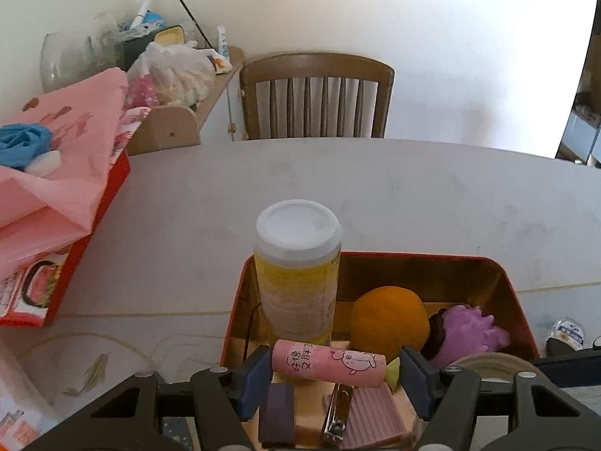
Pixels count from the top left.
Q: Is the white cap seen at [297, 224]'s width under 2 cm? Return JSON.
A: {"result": false}
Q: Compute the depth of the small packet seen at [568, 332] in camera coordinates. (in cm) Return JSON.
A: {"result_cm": 24.1}
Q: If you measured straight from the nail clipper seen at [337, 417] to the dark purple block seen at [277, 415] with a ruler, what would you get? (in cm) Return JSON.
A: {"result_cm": 3.5}
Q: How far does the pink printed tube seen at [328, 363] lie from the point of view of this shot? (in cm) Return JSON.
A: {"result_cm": 15.1}
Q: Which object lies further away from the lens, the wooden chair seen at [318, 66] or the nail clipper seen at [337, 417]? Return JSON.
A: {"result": "wooden chair"}
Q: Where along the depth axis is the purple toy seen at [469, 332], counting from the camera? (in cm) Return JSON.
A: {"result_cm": 19.8}
